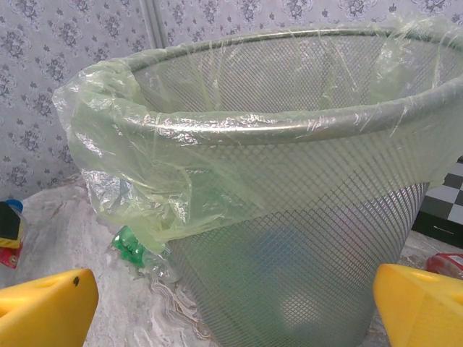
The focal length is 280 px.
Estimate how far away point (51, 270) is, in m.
0.43
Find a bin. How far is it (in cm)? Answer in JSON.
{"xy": [289, 217], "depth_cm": 14.1}
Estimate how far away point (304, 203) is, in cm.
13.3
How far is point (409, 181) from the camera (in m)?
0.14
